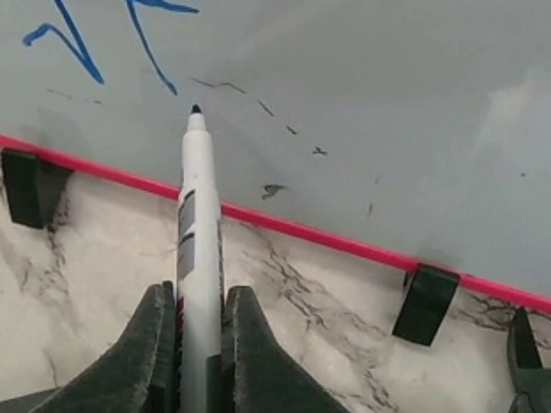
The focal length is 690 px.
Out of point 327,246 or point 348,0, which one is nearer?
point 348,0

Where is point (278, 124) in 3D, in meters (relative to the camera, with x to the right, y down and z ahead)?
(0.001, -0.023, 0.195)

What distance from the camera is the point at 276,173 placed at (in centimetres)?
20.9

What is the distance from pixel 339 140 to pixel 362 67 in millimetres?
26

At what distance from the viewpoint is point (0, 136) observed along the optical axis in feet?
0.806

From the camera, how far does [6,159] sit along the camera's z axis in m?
0.233

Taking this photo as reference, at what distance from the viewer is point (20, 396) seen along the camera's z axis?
23.8cm

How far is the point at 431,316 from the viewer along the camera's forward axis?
0.701ft

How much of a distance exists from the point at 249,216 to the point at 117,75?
0.204 ft

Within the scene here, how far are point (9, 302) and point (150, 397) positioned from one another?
0.181 metres

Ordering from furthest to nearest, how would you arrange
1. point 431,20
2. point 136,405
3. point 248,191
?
point 248,191, point 431,20, point 136,405

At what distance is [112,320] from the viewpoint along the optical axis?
0.800 feet

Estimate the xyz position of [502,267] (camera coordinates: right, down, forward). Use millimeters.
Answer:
(66, 18, 204)

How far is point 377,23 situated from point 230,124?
58 millimetres

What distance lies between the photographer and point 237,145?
207 millimetres

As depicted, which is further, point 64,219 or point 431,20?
point 64,219

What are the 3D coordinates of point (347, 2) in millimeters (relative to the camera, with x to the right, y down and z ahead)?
(16, -47, 160)

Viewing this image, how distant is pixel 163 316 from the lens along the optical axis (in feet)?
0.404

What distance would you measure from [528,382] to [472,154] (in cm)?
7.5

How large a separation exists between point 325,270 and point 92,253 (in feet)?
0.281

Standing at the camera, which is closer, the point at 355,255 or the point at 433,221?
the point at 433,221

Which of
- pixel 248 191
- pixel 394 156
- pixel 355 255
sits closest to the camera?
pixel 394 156

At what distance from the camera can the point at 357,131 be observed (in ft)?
0.613
